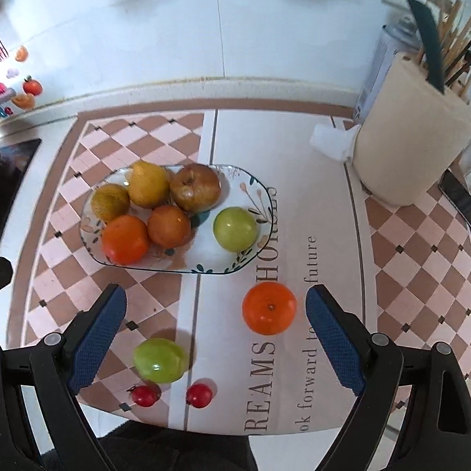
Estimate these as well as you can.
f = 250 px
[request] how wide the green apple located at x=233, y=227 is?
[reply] 53 millimeters
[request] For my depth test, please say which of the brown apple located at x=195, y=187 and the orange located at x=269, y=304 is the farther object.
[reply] The brown apple
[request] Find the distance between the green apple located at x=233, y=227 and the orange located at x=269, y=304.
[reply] 94 millimeters
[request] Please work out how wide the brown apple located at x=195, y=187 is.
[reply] 63 millimeters
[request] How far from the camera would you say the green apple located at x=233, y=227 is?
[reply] 279 millimeters
